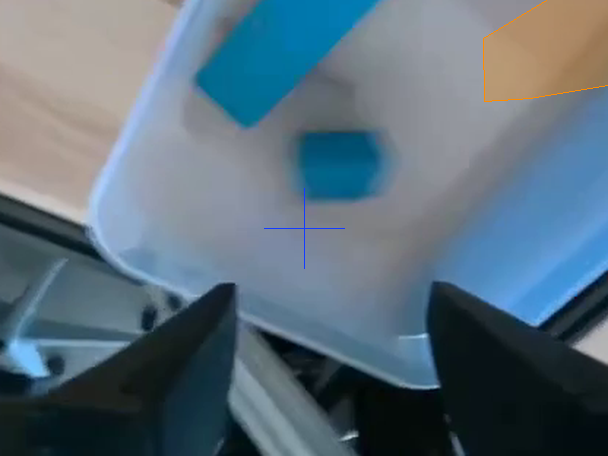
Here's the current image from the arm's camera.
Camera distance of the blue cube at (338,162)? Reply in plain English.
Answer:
Looking through the camera, the blue cube at (338,162) is about 6.1 inches away.
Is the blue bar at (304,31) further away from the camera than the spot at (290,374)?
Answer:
No
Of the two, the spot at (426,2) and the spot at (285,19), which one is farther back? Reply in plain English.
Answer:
Depth comparison of the spot at (426,2) and the spot at (285,19): the farther is the spot at (426,2).
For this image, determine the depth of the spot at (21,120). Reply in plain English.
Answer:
The depth at the spot at (21,120) is 6.9 inches.
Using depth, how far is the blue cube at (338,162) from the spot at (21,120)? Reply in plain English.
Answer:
The blue cube at (338,162) and the spot at (21,120) are 4.8 inches apart.
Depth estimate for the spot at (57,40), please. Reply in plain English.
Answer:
By my estimate, the spot at (57,40) is 6.3 inches from the camera.
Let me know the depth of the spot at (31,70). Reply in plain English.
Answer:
From the viewpoint of this photo, the spot at (31,70) is 6.5 inches away.
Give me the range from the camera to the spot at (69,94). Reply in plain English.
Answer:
The camera is separated from the spot at (69,94) by 6.7 inches.
